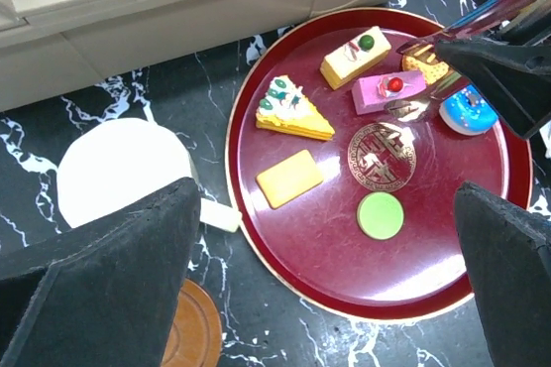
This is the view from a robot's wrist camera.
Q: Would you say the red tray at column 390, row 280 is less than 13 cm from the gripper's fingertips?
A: Nope.
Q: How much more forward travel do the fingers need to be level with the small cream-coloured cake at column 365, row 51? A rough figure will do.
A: 24 cm forward.
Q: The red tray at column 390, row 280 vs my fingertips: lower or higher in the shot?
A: In the shot, the red tray at column 390, row 280 appears lower than the fingertips.
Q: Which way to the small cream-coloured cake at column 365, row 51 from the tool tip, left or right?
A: The small cream-coloured cake at column 365, row 51? right.
